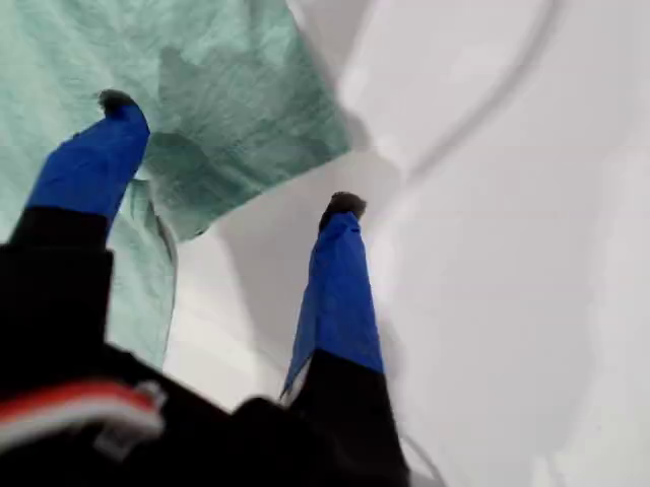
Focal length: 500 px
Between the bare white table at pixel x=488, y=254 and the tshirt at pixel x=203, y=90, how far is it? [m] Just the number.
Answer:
0.124
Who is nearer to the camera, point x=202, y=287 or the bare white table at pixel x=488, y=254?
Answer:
bare white table at pixel x=488, y=254
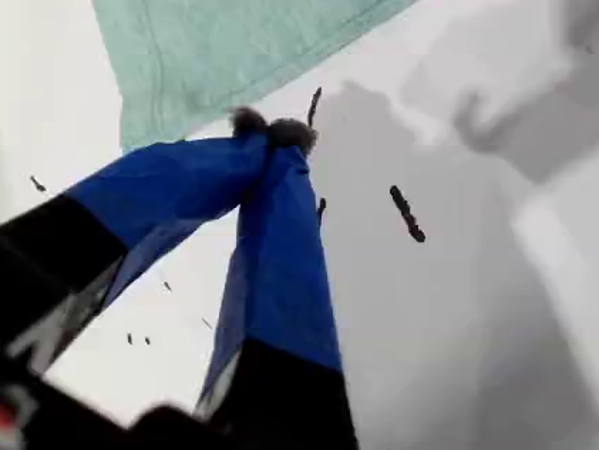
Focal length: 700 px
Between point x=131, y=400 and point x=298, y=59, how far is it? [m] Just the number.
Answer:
0.125
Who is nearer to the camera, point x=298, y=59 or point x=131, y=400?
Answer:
point x=298, y=59
